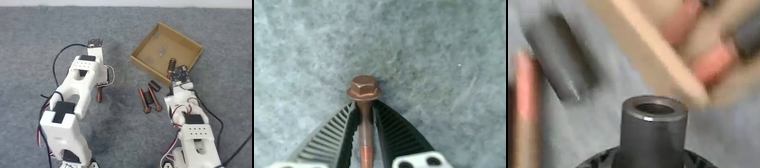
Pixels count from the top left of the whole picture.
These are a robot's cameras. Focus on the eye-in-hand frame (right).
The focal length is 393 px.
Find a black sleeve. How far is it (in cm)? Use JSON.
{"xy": [651, 158], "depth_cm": 11.2}
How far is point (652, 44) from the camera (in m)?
0.138
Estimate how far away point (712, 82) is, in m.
0.169
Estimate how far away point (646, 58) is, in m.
0.153
